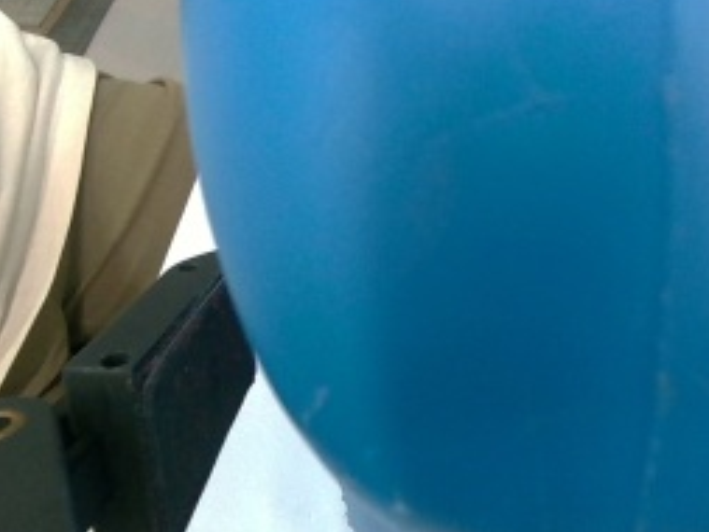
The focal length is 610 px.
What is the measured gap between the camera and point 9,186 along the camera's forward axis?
0.313 metres

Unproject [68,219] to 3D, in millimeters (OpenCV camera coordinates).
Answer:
(-147, -24, 328)

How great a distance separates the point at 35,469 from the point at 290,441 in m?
0.132

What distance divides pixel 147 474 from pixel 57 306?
31.1 cm

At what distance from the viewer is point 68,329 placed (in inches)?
14.57

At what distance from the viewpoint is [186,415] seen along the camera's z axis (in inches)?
3.07

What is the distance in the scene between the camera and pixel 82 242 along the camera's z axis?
1.156 ft

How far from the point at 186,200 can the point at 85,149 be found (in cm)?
6.0

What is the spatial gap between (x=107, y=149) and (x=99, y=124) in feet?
0.058

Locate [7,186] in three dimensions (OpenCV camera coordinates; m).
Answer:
(-0.169, -0.039, 0.312)

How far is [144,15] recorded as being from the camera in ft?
4.280

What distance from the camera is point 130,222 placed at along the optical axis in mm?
360

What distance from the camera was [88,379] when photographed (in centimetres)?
7.0

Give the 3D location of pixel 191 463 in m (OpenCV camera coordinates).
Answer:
(-0.020, 0.025, 0.080)

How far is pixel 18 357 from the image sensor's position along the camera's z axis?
30.5 cm

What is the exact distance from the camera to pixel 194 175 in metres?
0.378

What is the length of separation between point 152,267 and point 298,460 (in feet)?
0.728
